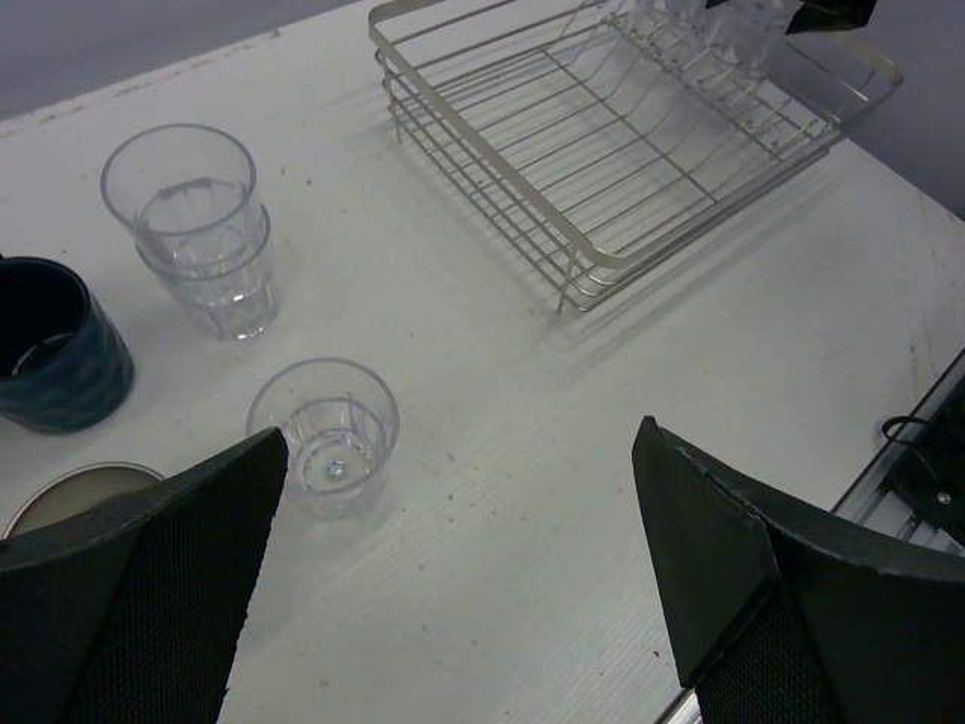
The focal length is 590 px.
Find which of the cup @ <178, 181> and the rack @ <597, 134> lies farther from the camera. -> rack
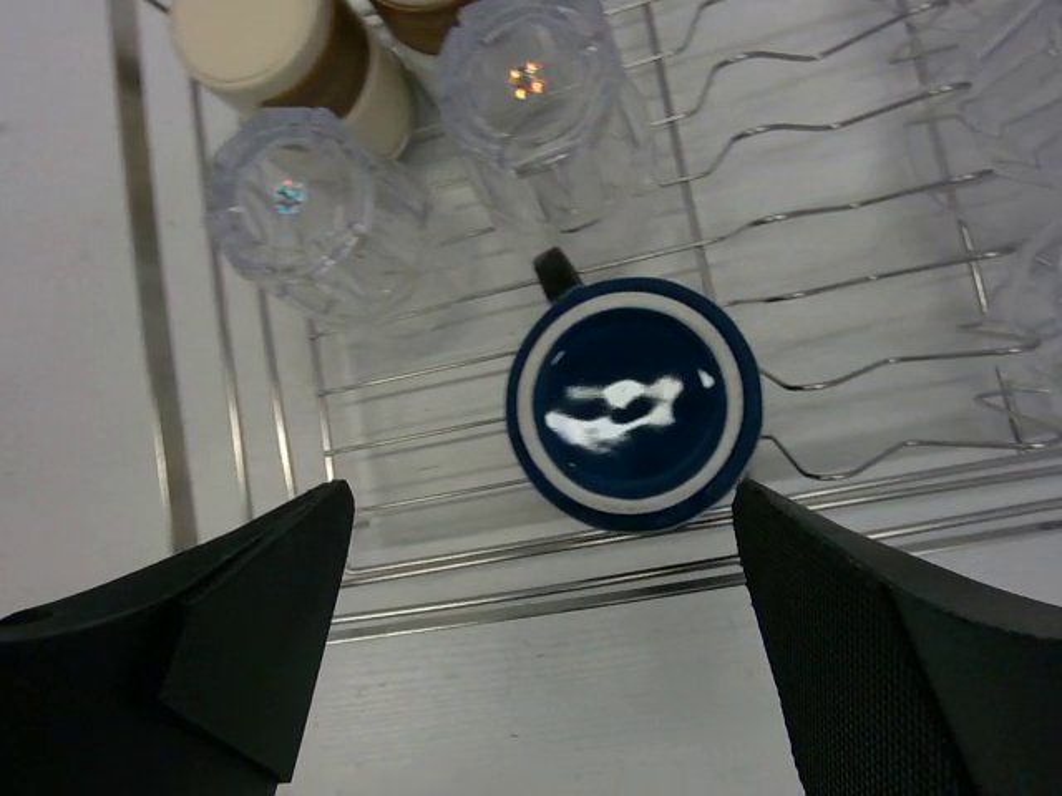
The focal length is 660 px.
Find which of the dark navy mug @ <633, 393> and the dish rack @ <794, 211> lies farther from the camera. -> dish rack
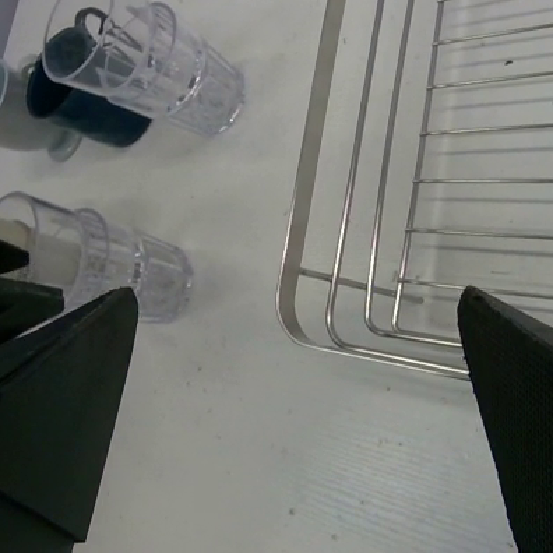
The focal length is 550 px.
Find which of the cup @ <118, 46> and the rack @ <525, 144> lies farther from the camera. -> cup
